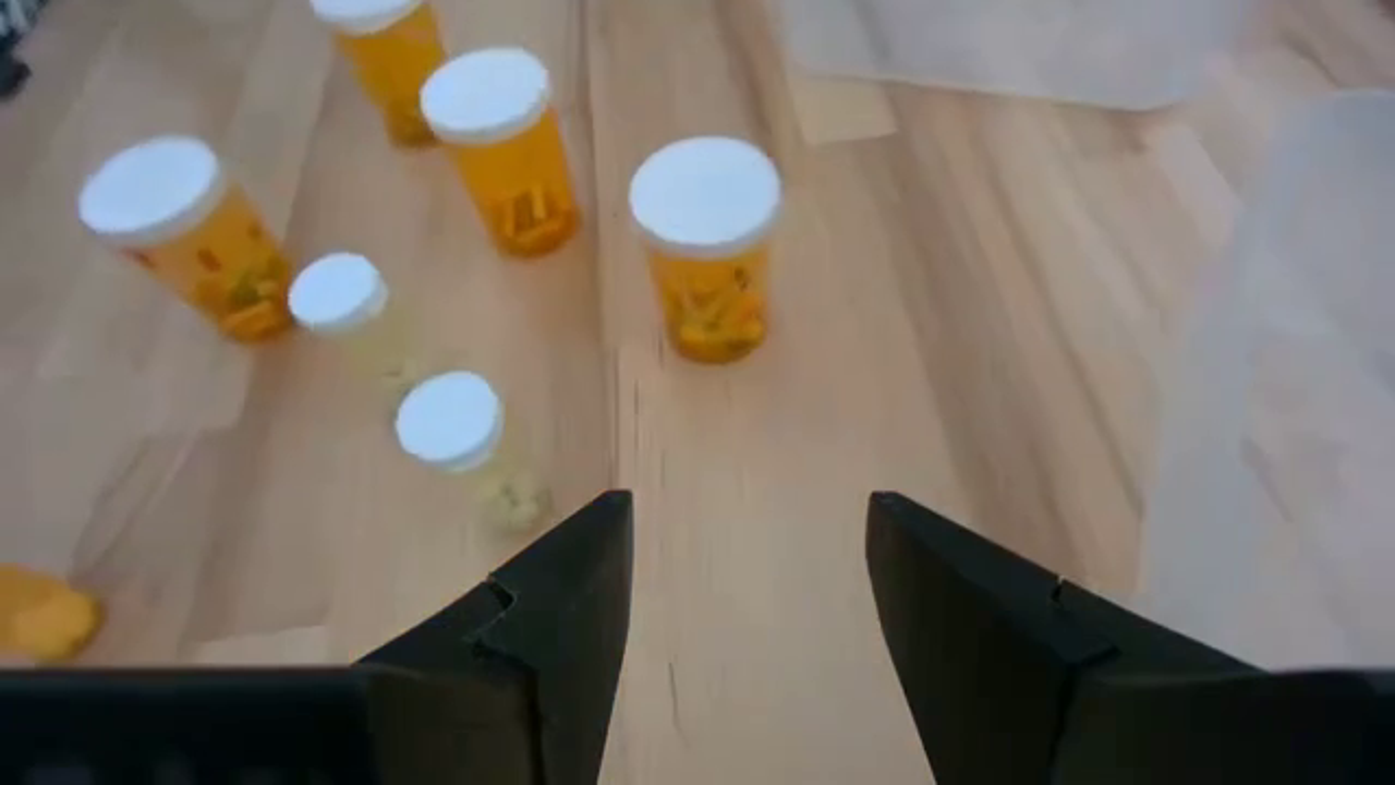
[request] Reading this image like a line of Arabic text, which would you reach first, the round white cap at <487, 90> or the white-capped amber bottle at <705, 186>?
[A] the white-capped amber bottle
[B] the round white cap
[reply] A
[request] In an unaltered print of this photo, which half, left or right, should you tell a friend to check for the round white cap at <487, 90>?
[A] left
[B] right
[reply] A
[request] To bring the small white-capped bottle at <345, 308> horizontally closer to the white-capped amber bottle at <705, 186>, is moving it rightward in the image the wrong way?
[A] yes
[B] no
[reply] B
